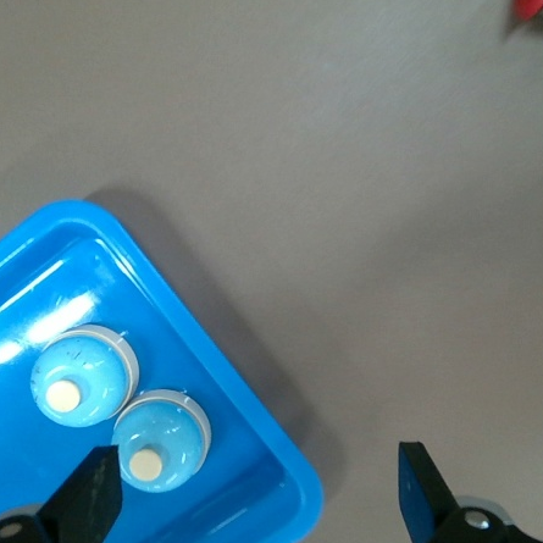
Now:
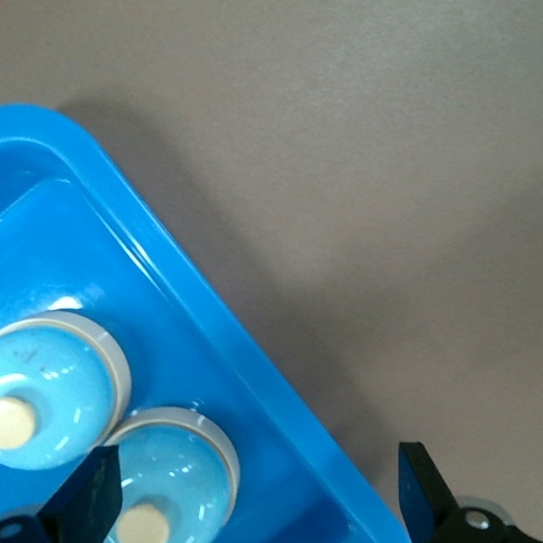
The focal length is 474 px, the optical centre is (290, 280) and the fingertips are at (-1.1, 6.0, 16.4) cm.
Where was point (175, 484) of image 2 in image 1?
[167, 438]
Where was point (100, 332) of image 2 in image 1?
[118, 338]
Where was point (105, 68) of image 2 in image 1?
[122, 169]
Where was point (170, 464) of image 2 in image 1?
[164, 426]
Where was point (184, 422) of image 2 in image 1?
[175, 400]
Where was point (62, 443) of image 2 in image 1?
[95, 410]
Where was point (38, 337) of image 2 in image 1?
[81, 343]
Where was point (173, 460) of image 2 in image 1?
[166, 423]
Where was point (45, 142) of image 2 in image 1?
[86, 222]
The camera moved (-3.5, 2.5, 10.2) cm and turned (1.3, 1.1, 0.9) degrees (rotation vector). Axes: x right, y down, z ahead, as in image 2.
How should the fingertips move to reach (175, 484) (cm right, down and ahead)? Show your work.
In image 1: (167, 438)
Lens distortion: small
Corrected for the turn = (167, 438) rotated by (-1.3, -1.1, -0.9) degrees = (159, 453)
Shift in y = 453 − 484 = -31 px
Pixels from centre = 453 − 280 = 173 px
Depth = (focal length × move down − pixels from centre × move ahead) / shift = (474 × 2.5 − 173 × 10.2) / (-31) = (1185 − 1764.6) / (-31) = -579.6 / (-31) = 18.7 cm
Right of the camera = (x − centre x) × depth / focal length = (175 − 290) × 18.7 / 474 = -4.5 cm
Down from the camera = (y − centre y) × depth / focal length = (484 − 280) × 18.7 / 474 = 8.0 cm
From the fingertips = (right, down, depth) − fingertips = (-4.5, 8.0, 18.7) − (-1.1, 6.0, 16.4) = (-3.4, 2.0, 2.3) cm
Between the fingers? no
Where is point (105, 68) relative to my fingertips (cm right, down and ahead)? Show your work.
In image 1: (122, 169)
Lens distortion: small
Corrected for the turn = (122, 169) rotated by (-1.3, -1.1, -0.9) degrees = (111, 182)
Shift in y = 182 − 68 = 114 px
Pixels from centre = 182 − 280 = -98 px
Depth = (focal length × move down − pixels from centre × move ahead) / shift = (474 × 2.5 − (-98) × 10.2) / 114 = (1185 − (-999.6)) / 114 = 2184.6 / 114 = 19.2 cm
Right of the camera = (x − centre x) × depth / focal length = (105 − 290) × 19.2 / 474 = -7.5 cm
Down from the camera = (y − centre y) × depth / focal length = (68 − 280) × 19.2 / 474 = -8.6 cm
From the fingertips = (right, down, depth) − fingertips = (-7.5, -8.6, 19.2) − (-1.1, 6.0, 16.4) = (-6.4, -14.6, 2.8) cm
Between the fingers? no
